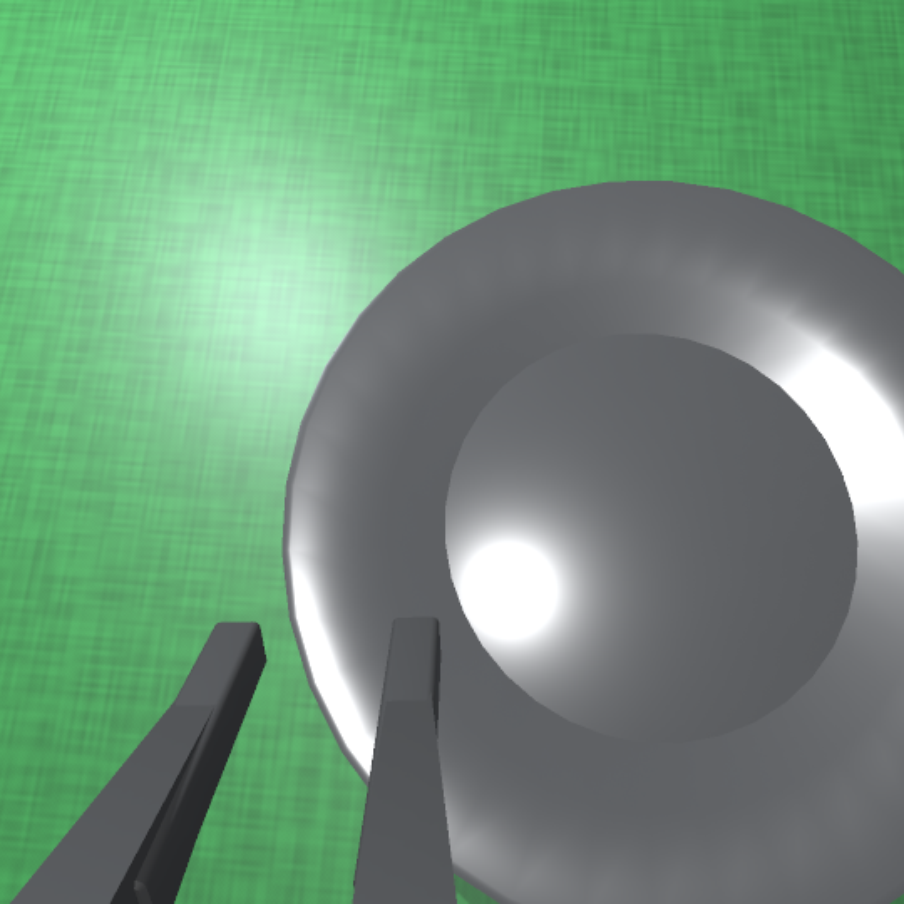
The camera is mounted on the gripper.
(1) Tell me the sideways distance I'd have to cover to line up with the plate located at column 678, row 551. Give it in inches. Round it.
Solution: 4 inches right.
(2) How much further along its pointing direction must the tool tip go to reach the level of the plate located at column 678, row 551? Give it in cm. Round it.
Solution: 13 centimeters from the fingertips.
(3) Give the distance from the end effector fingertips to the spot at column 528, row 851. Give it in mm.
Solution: I'd put it at 148 millimeters.
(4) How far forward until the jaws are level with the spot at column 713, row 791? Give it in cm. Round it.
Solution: The spot at column 713, row 791 is 7 centimeters ahead.
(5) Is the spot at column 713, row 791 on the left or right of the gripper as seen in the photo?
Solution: I'm going with right.
